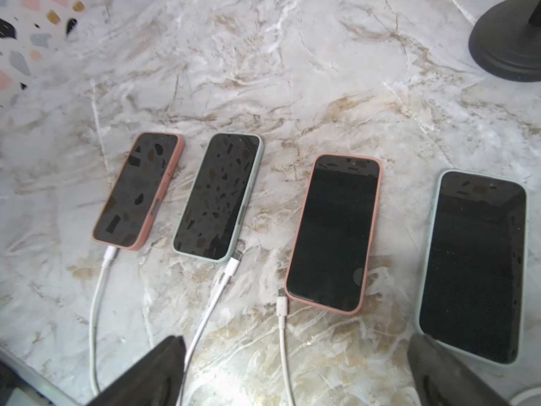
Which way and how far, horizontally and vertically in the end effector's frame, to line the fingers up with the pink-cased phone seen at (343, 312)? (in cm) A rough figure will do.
Aligning the claw with the pink-cased phone seen at (343, 312) in the end effector's frame takes 4 cm to the right and 8 cm down.

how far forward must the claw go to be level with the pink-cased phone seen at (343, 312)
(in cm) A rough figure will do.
Moving straight along its axis, the tool tip reaches the level of the pink-cased phone seen at (343, 312) after 9 cm.

